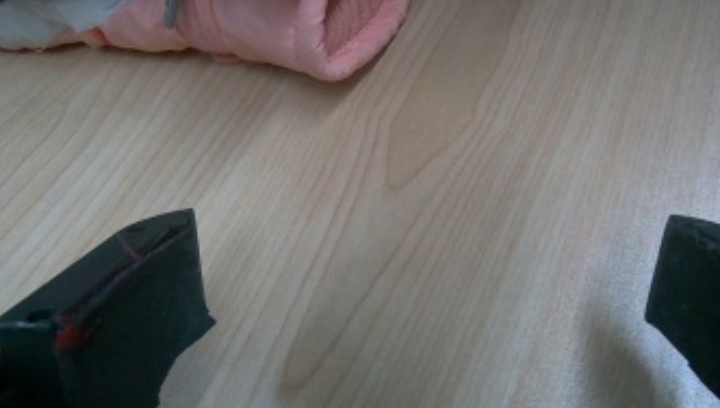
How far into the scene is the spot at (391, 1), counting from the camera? The camera is 166 mm from the spot at (391, 1).
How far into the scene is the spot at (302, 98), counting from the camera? The camera is 158 mm from the spot at (302, 98).
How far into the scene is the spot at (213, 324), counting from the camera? The camera is 121 mm from the spot at (213, 324).
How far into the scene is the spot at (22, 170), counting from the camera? The camera is 167 mm from the spot at (22, 170).
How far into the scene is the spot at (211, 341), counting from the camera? The camera is 120 mm from the spot at (211, 341).
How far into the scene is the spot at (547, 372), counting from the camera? The camera is 100 mm from the spot at (547, 372).
